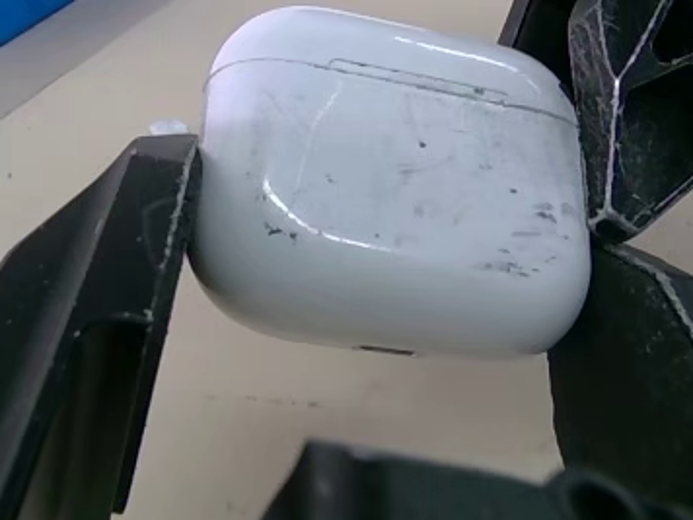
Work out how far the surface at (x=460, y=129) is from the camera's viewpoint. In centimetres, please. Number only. 9.0
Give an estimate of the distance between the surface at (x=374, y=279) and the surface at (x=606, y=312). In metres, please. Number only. 0.027
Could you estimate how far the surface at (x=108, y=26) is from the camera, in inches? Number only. 16.8
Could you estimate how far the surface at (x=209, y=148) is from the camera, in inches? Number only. 3.4
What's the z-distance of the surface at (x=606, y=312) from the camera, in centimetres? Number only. 8.7
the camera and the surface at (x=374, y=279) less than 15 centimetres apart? Yes.
